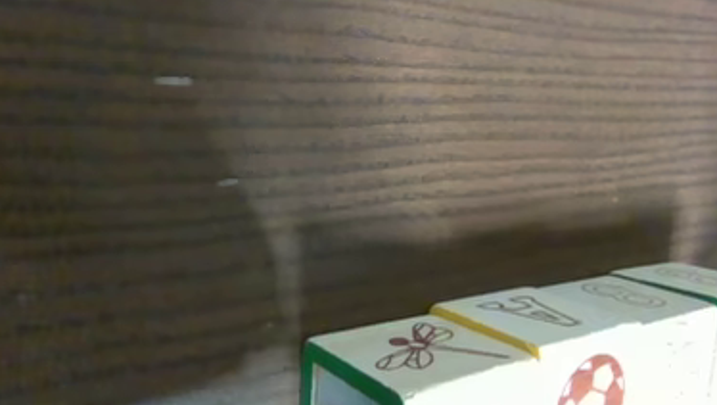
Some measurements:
Operator: Which is farther away in this picture, the blocks at column 539, row 402 or point column 670, row 273?
Robot: Point column 670, row 273.
Operator: Is point column 169, row 258 more than 8cm from where the picture was taken? Reply YES or NO.
Robot: YES.
Operator: So which is further, point column 361, row 68 or point column 493, row 229?
Robot: Point column 493, row 229.
Operator: Of point column 714, row 382 and point column 275, row 371, is the latter farther from the camera? Reply YES or NO.
Robot: NO.
Operator: From where this photo was taken, how far away is point column 683, row 361?
Robot: About 13.1cm.
